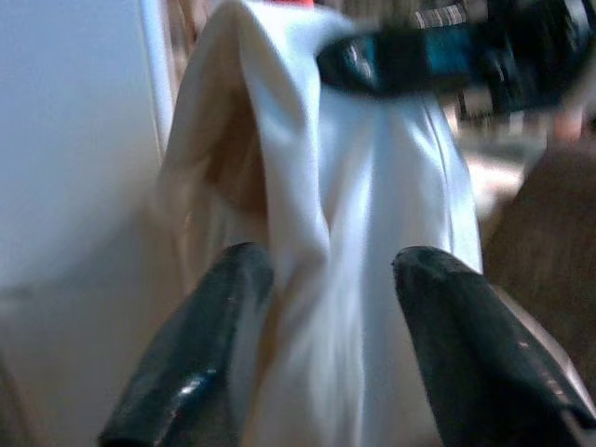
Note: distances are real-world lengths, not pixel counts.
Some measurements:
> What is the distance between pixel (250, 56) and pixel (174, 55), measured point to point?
About 14.9 centimeters.
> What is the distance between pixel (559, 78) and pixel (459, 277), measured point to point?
About 12.1 centimeters.
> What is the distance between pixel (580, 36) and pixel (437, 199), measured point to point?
About 7.9 centimeters.
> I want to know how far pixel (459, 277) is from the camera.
About 7.7 centimeters.
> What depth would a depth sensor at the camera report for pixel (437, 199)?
About 14.8 centimeters.
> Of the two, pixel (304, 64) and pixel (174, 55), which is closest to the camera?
Pixel (304, 64).
